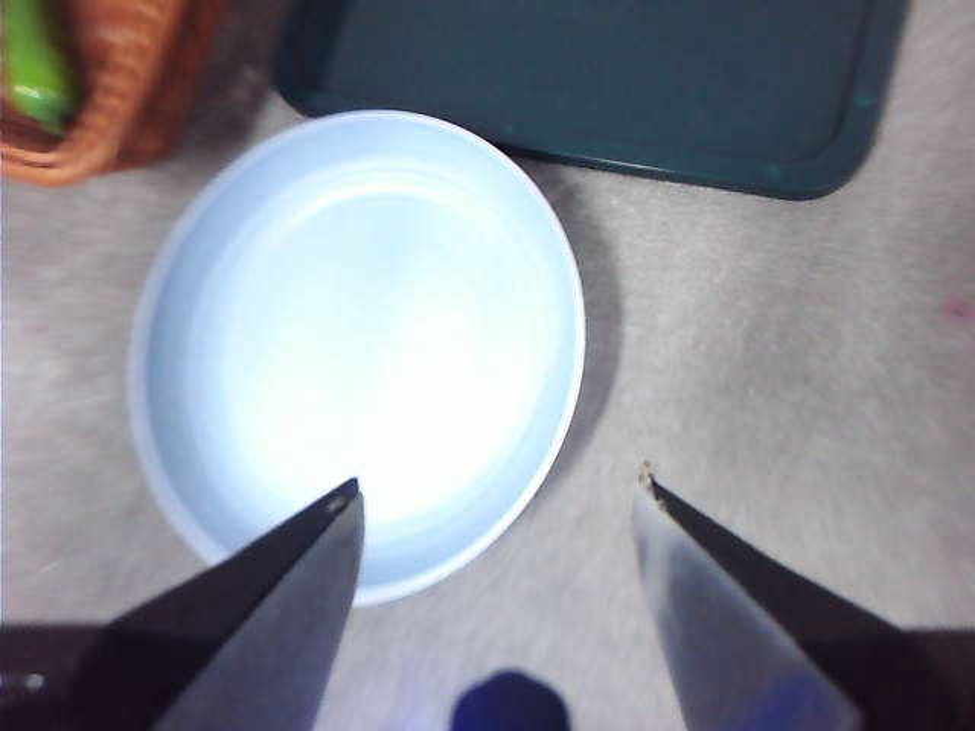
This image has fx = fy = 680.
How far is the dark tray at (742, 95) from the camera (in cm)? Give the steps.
Real size ≈ 25.6 cm
Edge pixels: (285, 98), (881, 98)
Apparent size = 881 - 285 = 596 px
Depth = focal length * real size / apparent size = 680 * 25.6 / 596 = 29.2 cm
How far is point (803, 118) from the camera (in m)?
0.262
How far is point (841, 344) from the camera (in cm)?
24.9
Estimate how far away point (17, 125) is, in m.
0.363
